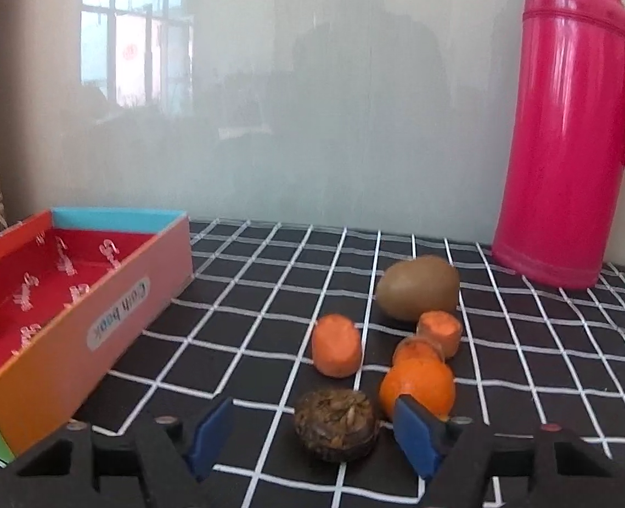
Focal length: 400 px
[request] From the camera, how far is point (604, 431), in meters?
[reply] roughly 0.185 m
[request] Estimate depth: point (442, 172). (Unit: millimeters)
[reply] roughly 473 mm
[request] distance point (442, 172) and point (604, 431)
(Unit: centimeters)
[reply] roughly 35.4 cm
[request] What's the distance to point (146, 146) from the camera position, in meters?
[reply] roughly 0.529 m
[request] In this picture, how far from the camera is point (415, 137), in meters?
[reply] roughly 0.465 m
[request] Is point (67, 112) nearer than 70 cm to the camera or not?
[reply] yes
